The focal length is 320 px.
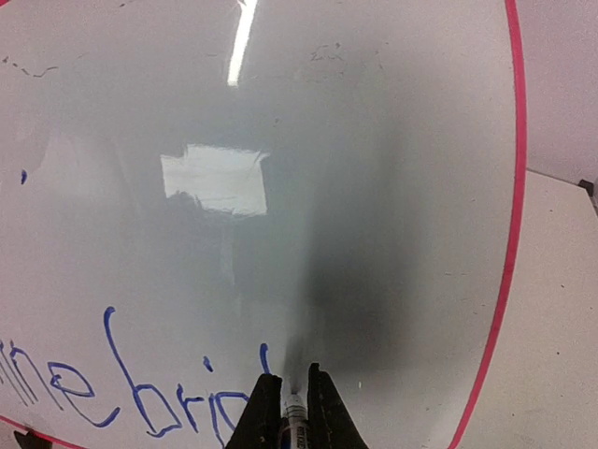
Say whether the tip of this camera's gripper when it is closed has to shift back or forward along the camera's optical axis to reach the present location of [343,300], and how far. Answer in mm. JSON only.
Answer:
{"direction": "forward", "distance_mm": 37}

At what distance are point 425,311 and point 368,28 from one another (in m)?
0.120

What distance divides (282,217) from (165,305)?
0.066 meters

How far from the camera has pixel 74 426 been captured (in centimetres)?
16.2

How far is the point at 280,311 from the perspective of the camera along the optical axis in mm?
132

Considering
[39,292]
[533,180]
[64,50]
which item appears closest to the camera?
[64,50]

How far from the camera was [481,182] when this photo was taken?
11.6cm

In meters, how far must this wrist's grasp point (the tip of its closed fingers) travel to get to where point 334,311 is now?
0.044

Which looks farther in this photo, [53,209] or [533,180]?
[533,180]

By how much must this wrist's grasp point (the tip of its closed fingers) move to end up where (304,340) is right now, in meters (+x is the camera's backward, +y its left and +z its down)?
(-0.042, -0.003, 0.000)

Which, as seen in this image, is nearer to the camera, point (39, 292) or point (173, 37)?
point (173, 37)

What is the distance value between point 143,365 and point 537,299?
0.348 metres

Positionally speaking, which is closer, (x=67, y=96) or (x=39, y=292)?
(x=67, y=96)

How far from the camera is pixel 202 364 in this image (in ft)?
0.463

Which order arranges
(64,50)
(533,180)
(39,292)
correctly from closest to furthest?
1. (64,50)
2. (39,292)
3. (533,180)

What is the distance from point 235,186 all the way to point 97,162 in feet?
0.203

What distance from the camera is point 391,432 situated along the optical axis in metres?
0.154

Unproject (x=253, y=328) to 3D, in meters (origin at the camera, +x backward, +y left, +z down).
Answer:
(-0.135, 0.017, 0.045)

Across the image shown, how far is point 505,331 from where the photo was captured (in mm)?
243

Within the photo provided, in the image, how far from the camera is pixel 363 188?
0.389ft

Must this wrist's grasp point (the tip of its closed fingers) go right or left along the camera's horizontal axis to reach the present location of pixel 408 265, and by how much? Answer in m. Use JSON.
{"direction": "right", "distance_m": 0.046}

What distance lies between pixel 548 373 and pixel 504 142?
24.7cm

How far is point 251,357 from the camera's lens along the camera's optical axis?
0.457ft

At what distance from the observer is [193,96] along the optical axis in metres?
0.110

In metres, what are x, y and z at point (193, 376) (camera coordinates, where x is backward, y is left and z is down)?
(-0.143, 0.049, 0.076)

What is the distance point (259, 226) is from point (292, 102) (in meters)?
0.048

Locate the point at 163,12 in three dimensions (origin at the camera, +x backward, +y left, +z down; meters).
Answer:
(-0.101, 0.051, -0.083)
